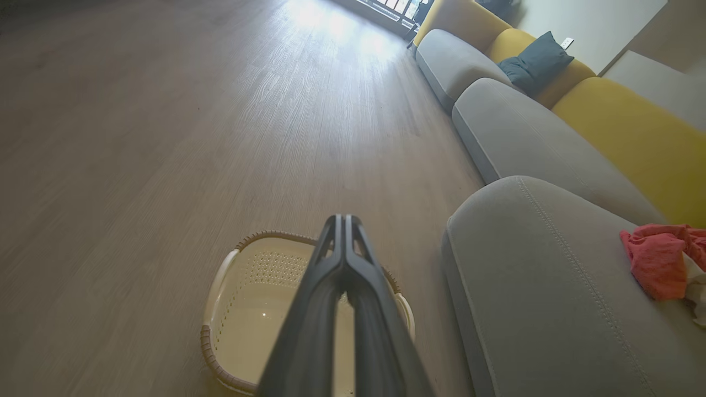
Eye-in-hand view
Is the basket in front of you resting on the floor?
Yes, it is.

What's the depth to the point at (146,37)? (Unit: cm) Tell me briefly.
Around 93.9 centimetres.

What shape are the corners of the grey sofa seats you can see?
The corners of the grey seats are rounded.

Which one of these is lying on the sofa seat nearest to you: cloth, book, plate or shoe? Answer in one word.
Cloth

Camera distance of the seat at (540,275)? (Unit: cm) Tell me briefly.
Close to 46.5 centimetres.

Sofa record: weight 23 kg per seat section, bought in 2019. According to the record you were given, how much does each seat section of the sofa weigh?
Each seat section of the sofa weighs 23 kg.

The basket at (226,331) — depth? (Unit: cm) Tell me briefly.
About 44.2 centimetres from the camera.

